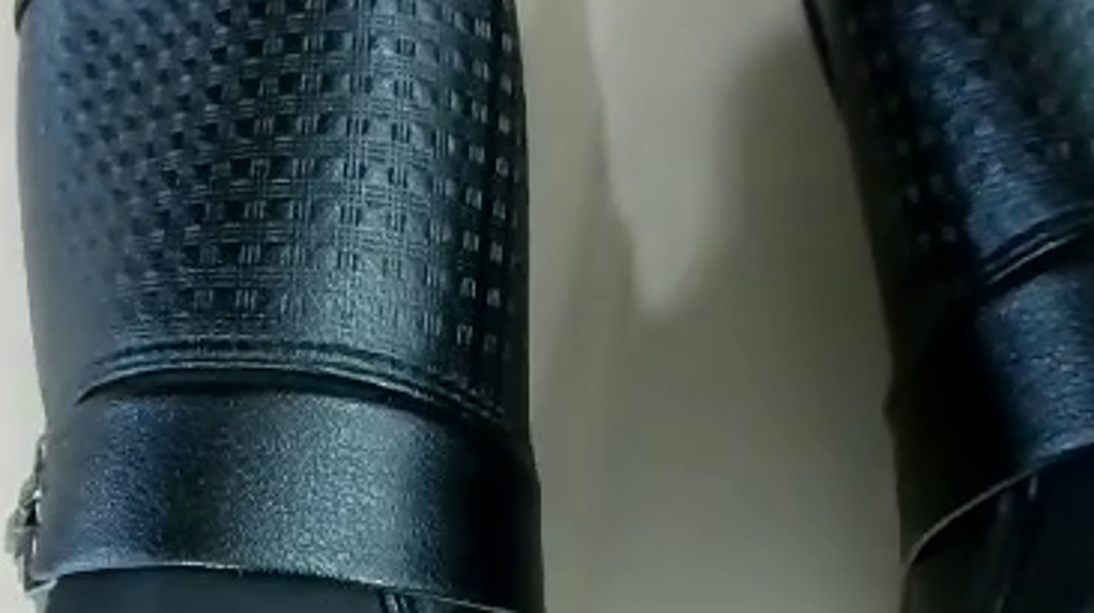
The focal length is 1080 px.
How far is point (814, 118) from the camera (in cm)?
17.8
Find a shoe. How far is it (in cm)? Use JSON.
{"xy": [276, 527], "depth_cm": 12.5}
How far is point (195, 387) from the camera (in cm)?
13.1
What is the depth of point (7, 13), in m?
0.18
